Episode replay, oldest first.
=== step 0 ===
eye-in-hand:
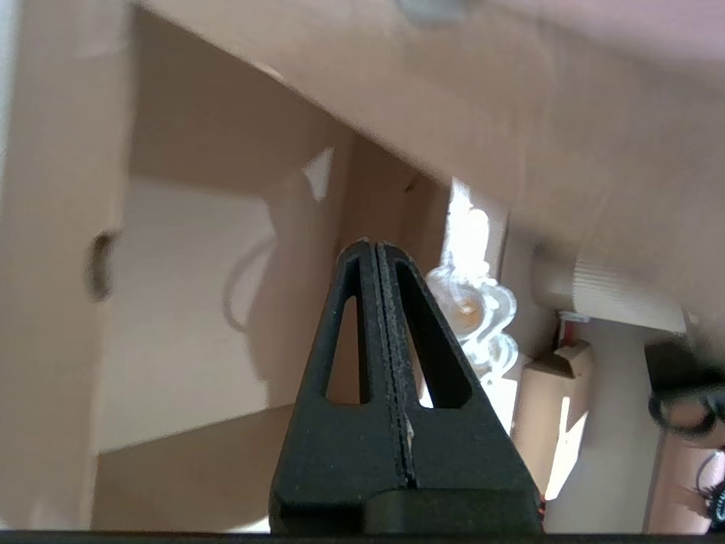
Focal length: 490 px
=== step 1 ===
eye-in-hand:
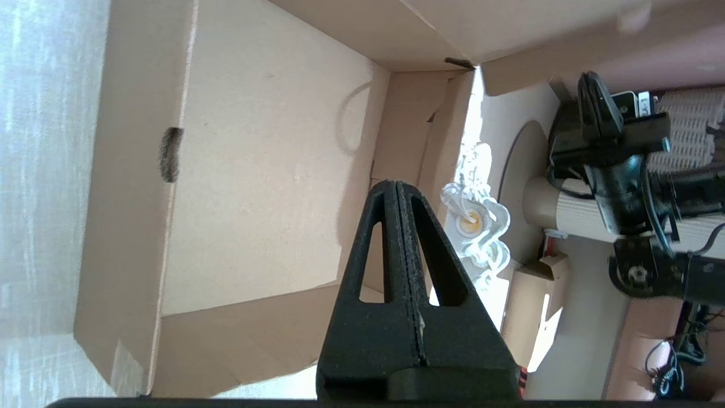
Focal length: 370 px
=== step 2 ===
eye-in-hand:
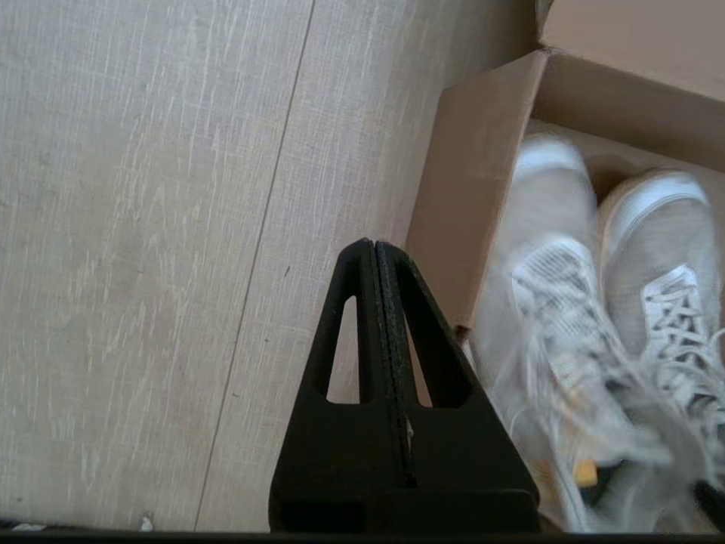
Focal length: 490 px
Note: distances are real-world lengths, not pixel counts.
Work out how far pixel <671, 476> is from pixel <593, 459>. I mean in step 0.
14.3 centimeters or so.

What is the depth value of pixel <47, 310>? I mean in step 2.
Approximately 32.6 centimeters.

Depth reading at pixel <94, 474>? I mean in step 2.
Roughly 35.8 centimeters.

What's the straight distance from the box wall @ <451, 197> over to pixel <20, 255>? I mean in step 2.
Roughly 28.7 centimeters in a straight line.

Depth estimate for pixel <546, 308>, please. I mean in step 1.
Depth: 89.2 centimeters.

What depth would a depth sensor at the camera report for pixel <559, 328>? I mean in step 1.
Somewhere near 101.9 centimeters.

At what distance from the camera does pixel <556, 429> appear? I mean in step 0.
I'd estimate 92.9 centimeters.

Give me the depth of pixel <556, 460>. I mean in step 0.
Depth: 93.8 centimeters.

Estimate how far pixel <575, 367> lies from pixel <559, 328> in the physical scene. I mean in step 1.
It's about 10.5 centimeters.

